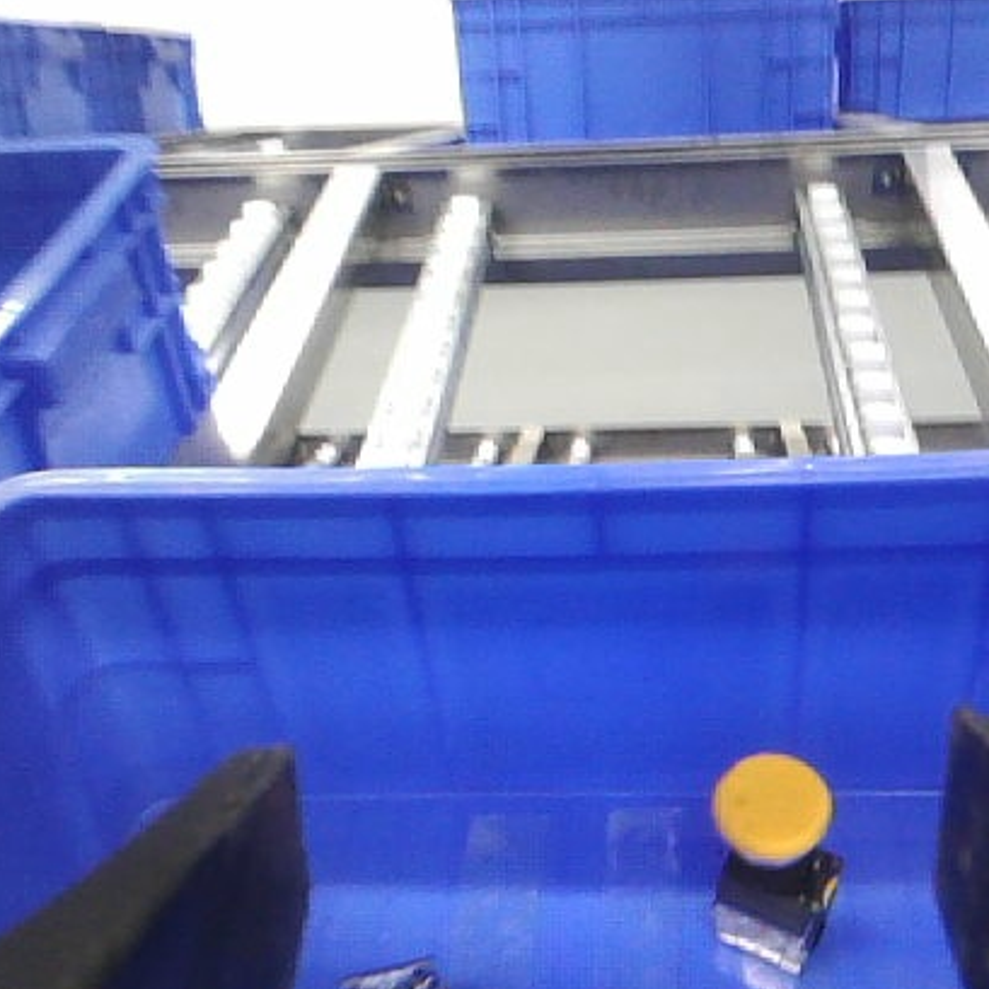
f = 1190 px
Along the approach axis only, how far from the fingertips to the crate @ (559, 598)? 11.2 inches.
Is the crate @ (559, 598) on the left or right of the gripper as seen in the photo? Left.
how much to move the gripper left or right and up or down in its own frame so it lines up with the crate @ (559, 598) Left: 0.7 inches, then down: 4.4 inches.
